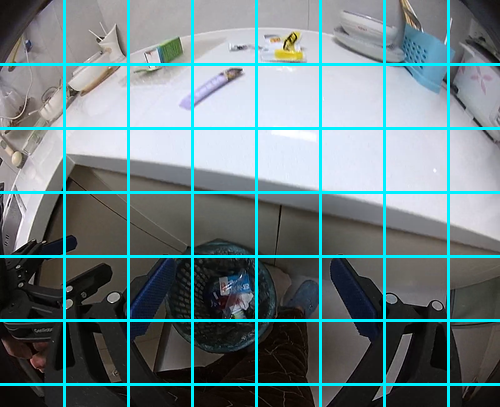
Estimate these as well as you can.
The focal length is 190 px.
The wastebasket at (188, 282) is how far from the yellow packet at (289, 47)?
About 61.1 cm.

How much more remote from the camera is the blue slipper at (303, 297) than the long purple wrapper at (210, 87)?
About 50.9 cm.

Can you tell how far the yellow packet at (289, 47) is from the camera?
About 25.0 cm.

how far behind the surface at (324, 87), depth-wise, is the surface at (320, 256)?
About 19.2 cm.

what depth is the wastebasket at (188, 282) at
About 49.9 cm.

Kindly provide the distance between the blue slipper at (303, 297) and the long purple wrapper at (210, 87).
About 79.2 cm.

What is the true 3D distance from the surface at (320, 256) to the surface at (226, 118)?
About 34.4 cm.

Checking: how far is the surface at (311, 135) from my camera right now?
About 17.0 cm.

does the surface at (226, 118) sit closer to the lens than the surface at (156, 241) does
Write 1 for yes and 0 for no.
1

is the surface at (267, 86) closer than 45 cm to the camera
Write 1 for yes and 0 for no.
1

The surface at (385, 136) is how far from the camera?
About 16.6 cm.

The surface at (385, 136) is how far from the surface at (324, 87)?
About 10.3 cm.

